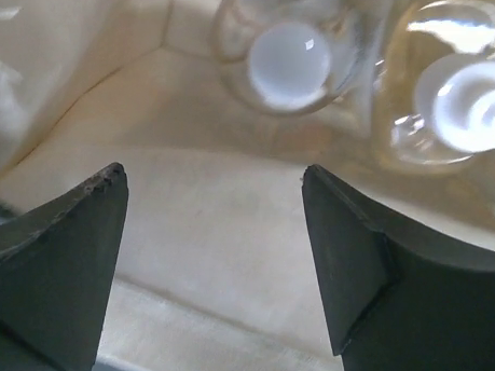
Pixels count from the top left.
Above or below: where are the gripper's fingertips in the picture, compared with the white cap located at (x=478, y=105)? The gripper's fingertips appear below the white cap located at (x=478, y=105) in the picture.
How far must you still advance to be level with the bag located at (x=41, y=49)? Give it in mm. Approximately 47 millimetres.
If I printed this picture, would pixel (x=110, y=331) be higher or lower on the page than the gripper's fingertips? Pixel (x=110, y=331) is lower in the picture.
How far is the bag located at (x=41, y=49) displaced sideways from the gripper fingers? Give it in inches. Just about 3 inches to the left.
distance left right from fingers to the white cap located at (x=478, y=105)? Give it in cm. 8 centimetres to the right, approximately.
